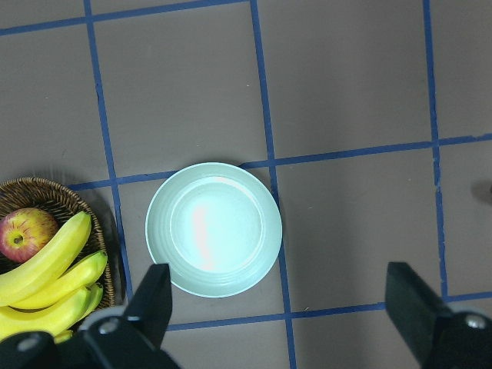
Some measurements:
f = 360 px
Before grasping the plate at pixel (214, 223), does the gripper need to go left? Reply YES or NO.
YES
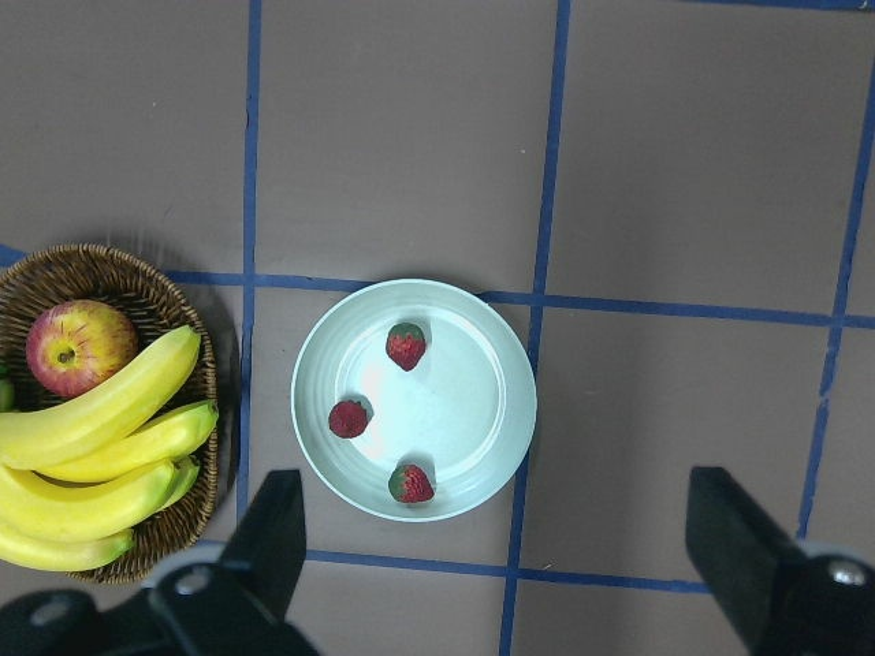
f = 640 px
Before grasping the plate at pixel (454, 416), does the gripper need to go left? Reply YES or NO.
YES
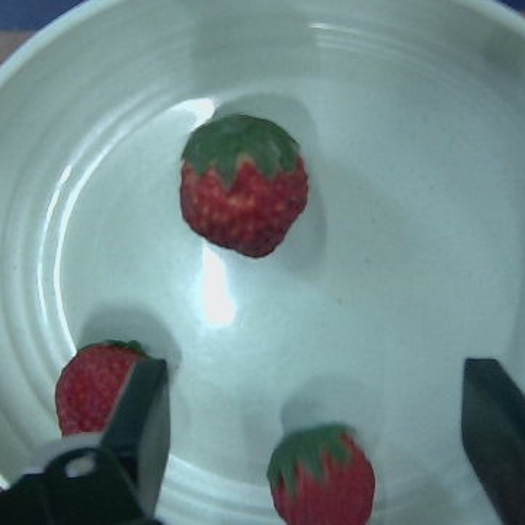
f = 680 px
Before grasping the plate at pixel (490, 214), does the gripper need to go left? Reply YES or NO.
NO
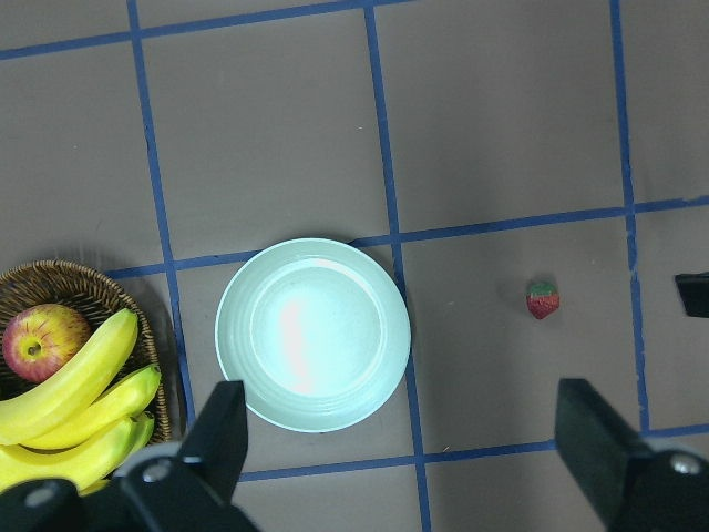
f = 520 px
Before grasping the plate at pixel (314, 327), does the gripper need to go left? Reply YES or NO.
YES
